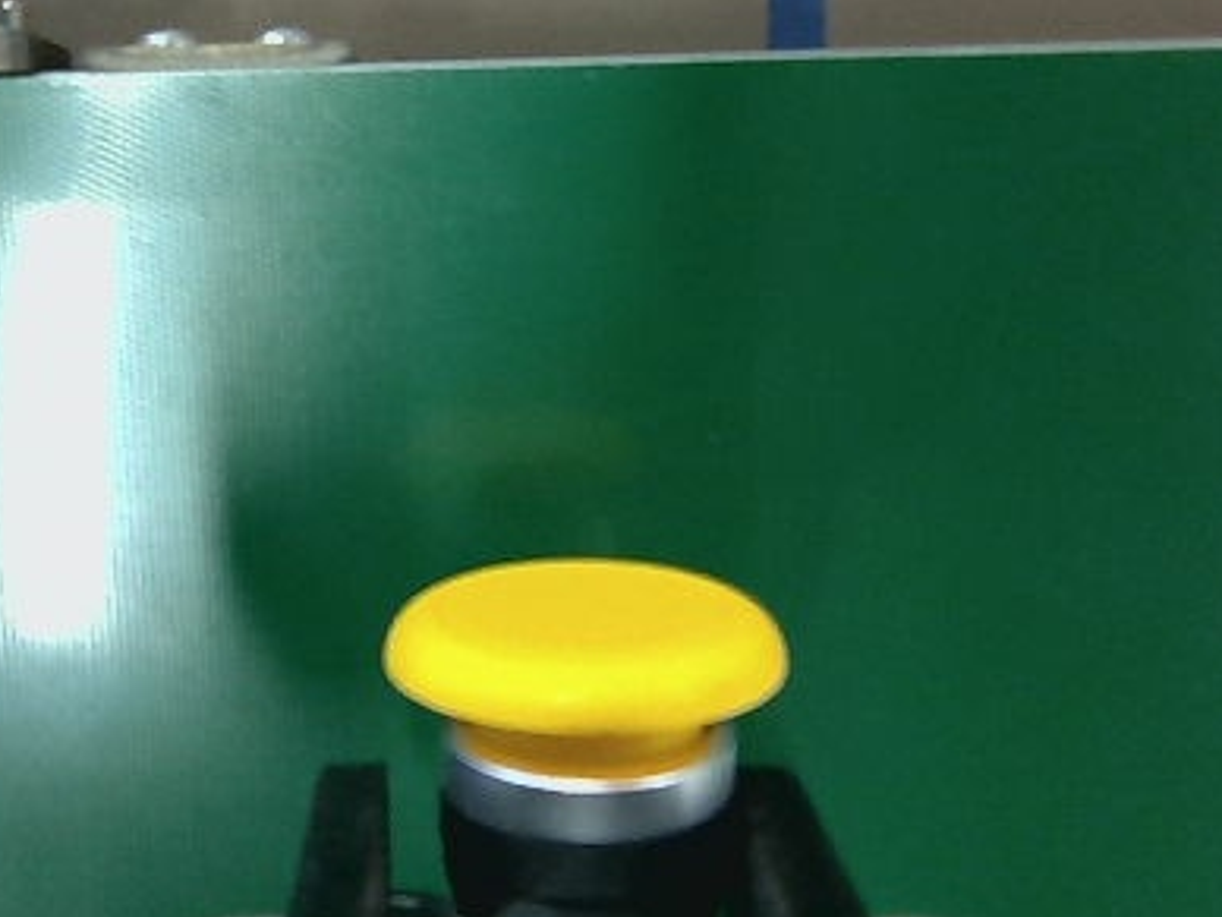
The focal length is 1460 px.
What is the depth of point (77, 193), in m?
0.178
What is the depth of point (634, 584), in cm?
15.9
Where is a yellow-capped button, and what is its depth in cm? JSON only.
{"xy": [571, 666], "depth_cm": 14.2}
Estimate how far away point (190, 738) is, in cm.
18.4
